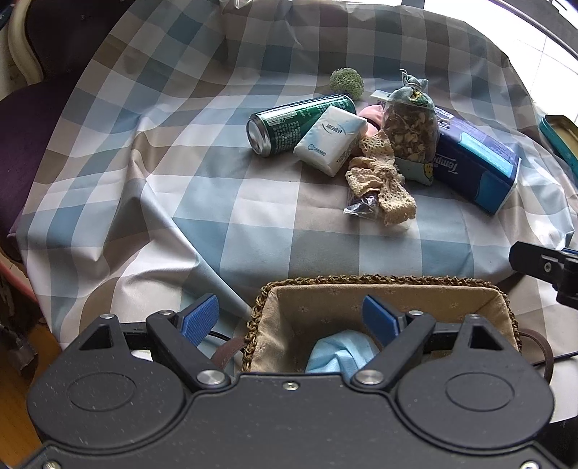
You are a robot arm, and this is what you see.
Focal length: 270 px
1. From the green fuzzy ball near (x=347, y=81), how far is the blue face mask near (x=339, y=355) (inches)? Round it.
about 16 in
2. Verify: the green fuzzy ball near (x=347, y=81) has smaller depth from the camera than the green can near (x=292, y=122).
no
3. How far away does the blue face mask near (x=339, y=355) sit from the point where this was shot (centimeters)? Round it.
about 20 cm
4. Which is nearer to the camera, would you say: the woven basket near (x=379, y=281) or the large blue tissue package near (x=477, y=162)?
the woven basket
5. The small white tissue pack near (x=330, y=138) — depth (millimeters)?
about 275 mm
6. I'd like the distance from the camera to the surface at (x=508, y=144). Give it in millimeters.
about 371 mm
